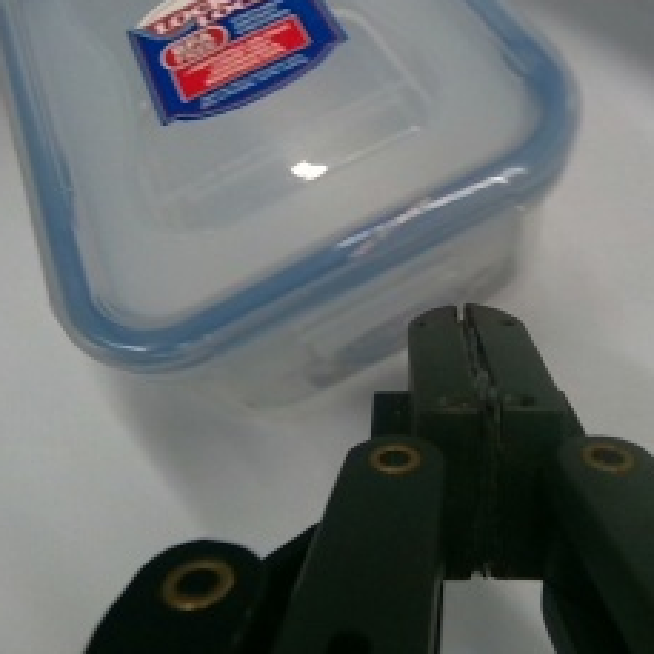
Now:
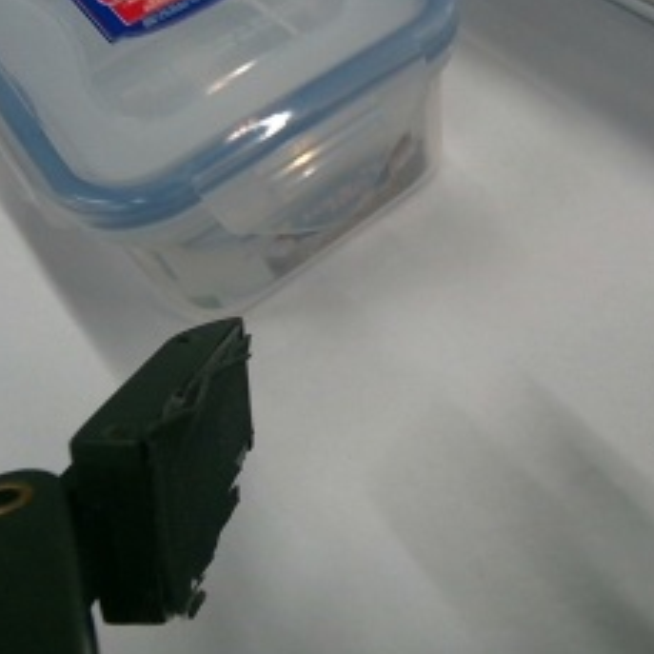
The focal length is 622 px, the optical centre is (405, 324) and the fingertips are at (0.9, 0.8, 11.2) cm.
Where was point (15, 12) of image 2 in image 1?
[77, 60]
